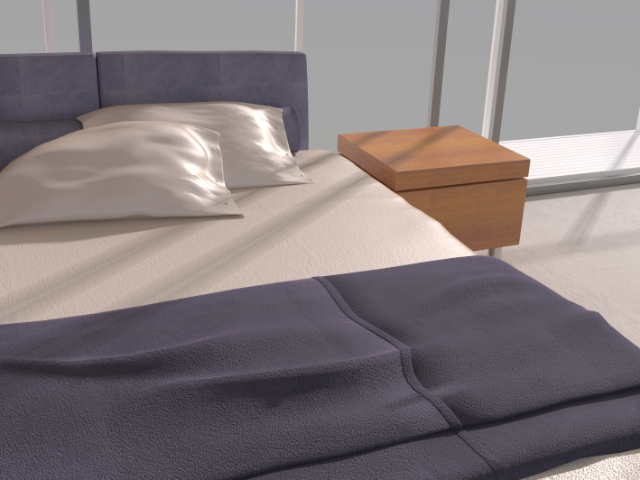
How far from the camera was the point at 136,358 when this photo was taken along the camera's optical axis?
1.65m

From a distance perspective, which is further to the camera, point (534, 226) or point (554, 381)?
point (534, 226)

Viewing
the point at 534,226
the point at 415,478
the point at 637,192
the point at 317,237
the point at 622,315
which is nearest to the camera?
the point at 415,478

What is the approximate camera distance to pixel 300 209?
2634 mm

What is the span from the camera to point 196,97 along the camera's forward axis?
3.13 m

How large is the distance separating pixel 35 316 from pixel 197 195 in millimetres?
782

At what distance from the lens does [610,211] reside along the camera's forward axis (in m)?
4.38

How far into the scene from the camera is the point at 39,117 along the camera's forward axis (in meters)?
2.92

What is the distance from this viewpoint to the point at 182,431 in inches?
58.4

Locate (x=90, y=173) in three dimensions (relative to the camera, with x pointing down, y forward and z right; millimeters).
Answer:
(-207, 2497, -713)

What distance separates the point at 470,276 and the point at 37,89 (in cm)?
174

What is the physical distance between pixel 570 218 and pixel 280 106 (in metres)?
1.85

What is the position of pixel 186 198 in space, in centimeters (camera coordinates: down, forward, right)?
(-13, 253, -42)

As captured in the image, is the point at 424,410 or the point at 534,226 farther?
the point at 534,226

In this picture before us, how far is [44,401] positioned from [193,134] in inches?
55.5

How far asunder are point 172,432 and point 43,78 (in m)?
1.85

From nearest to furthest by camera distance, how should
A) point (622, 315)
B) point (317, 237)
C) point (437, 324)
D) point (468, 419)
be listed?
point (468, 419), point (437, 324), point (317, 237), point (622, 315)

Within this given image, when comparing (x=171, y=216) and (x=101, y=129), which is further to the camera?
(x=101, y=129)

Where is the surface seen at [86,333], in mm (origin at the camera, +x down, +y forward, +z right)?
(208, 1806, -521)

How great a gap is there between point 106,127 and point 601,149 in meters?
3.64

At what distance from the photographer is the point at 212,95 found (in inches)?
124

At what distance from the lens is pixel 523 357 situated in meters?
1.76

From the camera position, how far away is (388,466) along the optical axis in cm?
143
